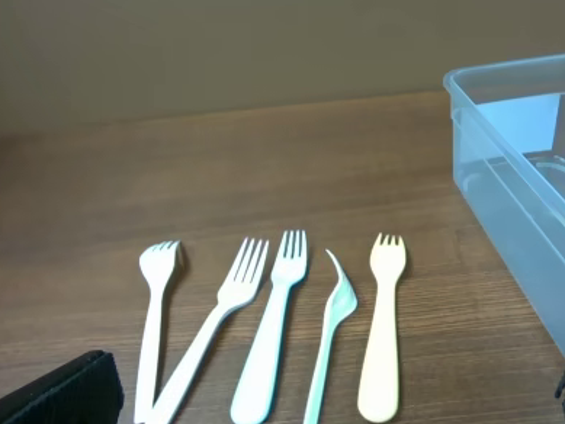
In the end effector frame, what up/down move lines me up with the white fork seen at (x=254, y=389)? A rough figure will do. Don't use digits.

Down: fourteen centimetres.

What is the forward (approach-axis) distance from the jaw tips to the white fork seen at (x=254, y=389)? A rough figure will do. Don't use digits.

Thirteen centimetres.

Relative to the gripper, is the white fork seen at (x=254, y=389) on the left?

Yes.

